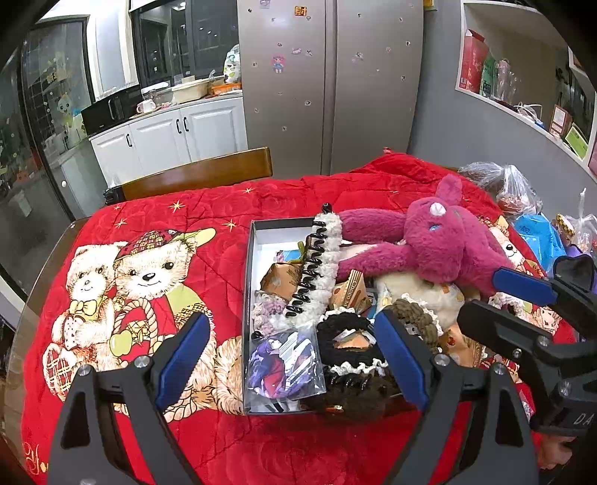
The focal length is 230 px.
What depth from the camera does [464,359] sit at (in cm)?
13.3

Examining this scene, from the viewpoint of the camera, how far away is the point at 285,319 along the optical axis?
18.0 cm

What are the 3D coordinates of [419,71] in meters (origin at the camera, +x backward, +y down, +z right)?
(-0.767, -0.912, 0.652)

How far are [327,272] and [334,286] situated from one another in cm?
1.4

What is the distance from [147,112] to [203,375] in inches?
70.34

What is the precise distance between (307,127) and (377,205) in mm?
857

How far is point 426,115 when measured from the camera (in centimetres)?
91.4

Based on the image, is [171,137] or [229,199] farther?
[171,137]

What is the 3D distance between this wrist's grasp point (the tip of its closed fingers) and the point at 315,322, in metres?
0.06

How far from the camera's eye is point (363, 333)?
168mm

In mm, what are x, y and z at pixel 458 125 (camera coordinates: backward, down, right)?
(-720, -562, 750)

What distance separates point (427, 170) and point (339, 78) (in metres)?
0.77

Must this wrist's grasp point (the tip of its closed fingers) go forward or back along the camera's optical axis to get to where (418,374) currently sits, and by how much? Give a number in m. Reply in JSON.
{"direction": "back", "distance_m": 0.066}

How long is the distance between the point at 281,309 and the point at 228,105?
1.47 meters

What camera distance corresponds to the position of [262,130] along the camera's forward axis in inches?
40.10

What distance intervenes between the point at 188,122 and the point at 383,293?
159.0 centimetres

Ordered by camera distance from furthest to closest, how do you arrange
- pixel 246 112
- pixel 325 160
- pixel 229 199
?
1. pixel 325 160
2. pixel 246 112
3. pixel 229 199

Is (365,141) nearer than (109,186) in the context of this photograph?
Yes

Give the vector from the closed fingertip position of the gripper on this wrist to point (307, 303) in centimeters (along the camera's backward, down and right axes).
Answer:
(-5.5, 1.0, 1.2)

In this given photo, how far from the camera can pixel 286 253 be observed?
0.898 feet

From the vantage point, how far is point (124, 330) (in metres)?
0.20

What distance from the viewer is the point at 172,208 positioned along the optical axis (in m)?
0.36

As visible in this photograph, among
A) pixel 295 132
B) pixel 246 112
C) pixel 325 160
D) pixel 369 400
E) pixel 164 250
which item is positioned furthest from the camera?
pixel 325 160

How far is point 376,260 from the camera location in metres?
0.20

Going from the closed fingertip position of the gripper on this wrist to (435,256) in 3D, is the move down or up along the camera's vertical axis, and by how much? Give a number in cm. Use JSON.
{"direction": "up", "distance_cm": 2.9}

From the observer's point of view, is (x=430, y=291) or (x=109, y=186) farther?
(x=109, y=186)

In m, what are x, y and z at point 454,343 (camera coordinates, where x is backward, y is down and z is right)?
(-0.141, 0.077, 0.131)
